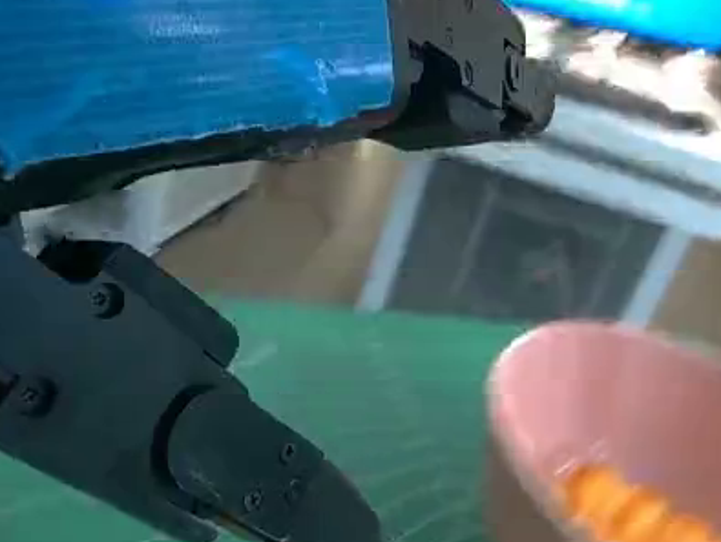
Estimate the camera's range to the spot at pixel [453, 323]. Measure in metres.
0.537 metres.
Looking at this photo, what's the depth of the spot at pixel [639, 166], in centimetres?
115.7 centimetres.
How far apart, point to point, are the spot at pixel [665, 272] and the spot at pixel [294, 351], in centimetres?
100.7 centimetres.
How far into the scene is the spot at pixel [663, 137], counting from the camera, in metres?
1.128 metres.
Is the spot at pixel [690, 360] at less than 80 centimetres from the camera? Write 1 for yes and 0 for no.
1
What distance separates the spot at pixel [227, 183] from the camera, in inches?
72.0 inches.
